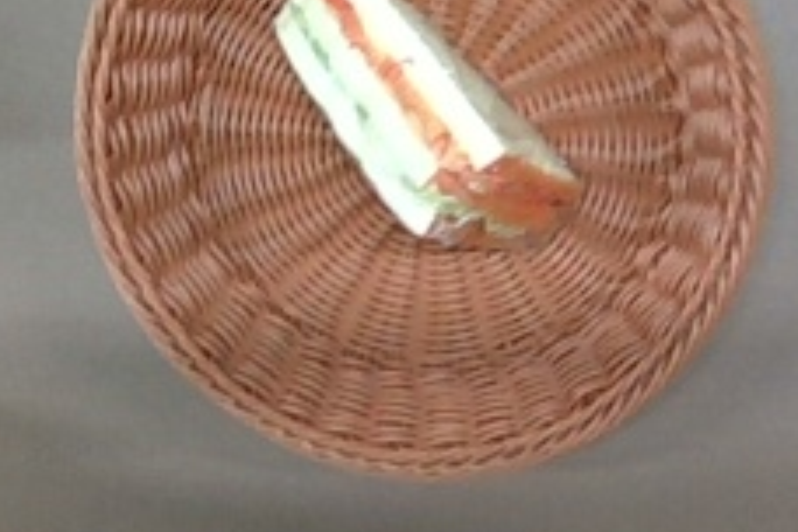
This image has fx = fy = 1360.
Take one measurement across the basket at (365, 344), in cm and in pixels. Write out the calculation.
Actual size ~ 28.9 cm
Edges: (78, 126), (768, 126)
Size in the image = 768 - 78 = 690 px
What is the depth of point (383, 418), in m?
0.620
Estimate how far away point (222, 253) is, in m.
0.622
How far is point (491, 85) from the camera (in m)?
0.596
